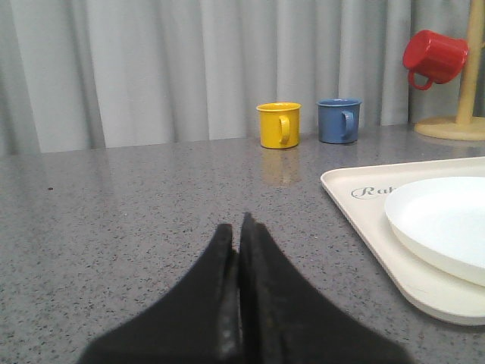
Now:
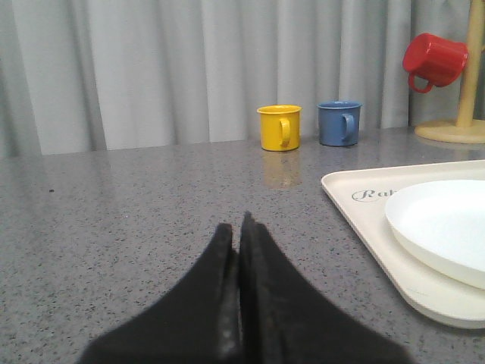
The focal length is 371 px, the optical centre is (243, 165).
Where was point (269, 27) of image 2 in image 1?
[268, 24]
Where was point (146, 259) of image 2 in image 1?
[145, 257]
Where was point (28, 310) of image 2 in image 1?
[26, 308]
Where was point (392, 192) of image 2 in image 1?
[391, 190]
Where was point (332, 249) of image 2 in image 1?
[331, 246]
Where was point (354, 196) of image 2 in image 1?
[353, 193]
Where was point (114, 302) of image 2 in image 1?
[113, 300]
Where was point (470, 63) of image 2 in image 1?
[470, 60]
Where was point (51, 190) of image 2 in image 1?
[50, 188]
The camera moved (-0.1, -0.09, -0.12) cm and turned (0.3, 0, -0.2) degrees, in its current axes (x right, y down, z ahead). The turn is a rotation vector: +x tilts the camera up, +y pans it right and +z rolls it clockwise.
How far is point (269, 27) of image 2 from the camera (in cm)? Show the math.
Same point in image 1: (268, 24)
Lens distortion: small
With the camera's turn undone = (268, 24) rotated by (-0.3, 0, 0.2) degrees = (268, 26)
Disparity in x = 268 - 269 = -1 px, too small to triangulate
Estimated depth: about 68.8 cm
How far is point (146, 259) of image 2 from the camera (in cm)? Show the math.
Same point in image 1: (145, 257)
Lens distortion: small
With the camera's turn undone = (145, 257) rotated by (-0.3, 0, 0.2) degrees = (145, 259)
Disparity in x = 145 - 146 = -1 px, too small to triangulate
Estimated depth: about 32.5 cm
